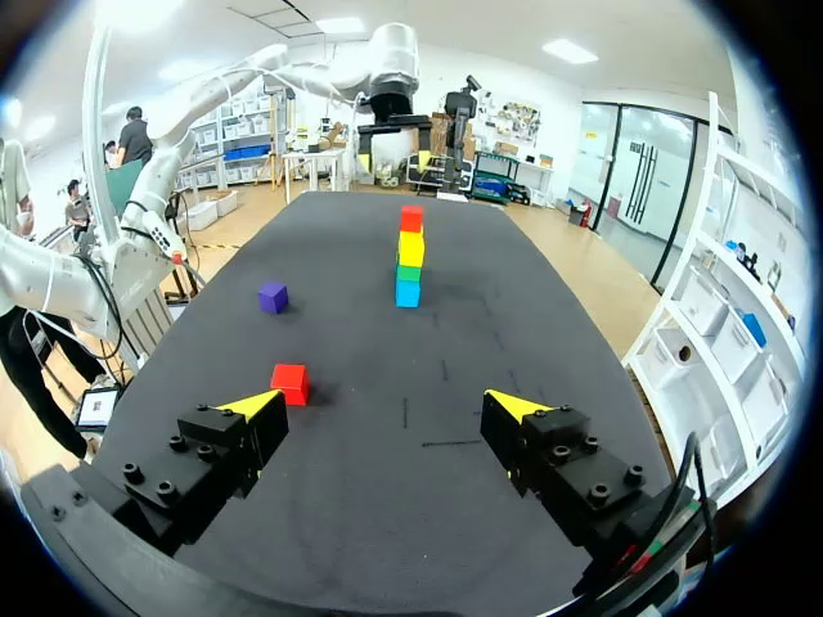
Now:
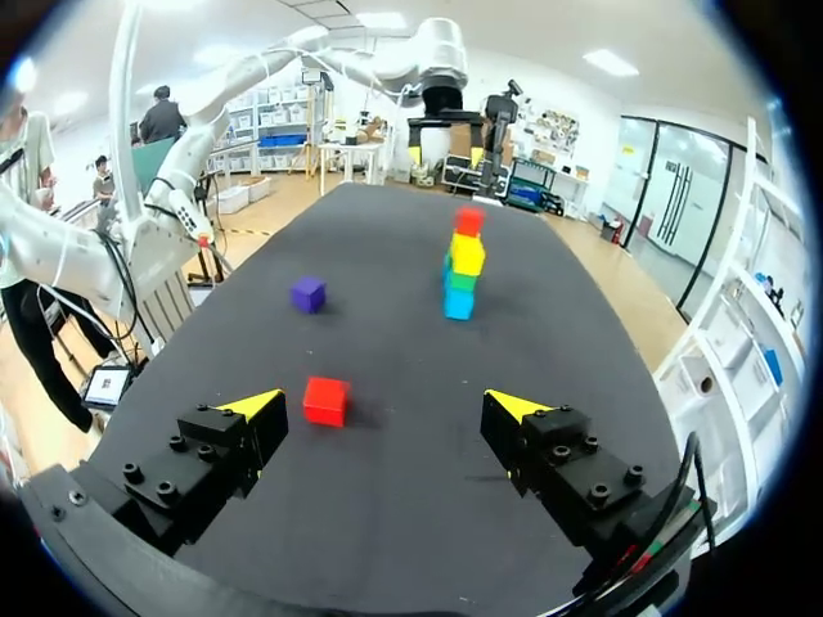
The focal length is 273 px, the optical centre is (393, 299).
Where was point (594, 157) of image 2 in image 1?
[557, 144]
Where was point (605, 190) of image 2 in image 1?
[570, 176]
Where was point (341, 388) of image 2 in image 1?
[301, 373]
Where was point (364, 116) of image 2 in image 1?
[325, 123]
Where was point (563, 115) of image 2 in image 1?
[524, 105]
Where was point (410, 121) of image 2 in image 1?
[360, 129]
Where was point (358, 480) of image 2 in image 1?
[322, 449]
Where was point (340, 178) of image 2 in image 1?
[305, 185]
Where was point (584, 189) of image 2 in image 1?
[549, 177]
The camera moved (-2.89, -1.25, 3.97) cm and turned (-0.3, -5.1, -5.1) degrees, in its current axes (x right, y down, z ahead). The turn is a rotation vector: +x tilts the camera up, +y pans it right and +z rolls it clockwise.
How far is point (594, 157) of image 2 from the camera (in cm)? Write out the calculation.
Match in image 1: (557, 144)
Lens distortion: too large to triangulate
Depth ≈ 333.1 cm
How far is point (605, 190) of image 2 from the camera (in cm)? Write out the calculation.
Match in image 1: (570, 176)
Lens distortion: too large to triangulate
Depth ≈ 361.8 cm
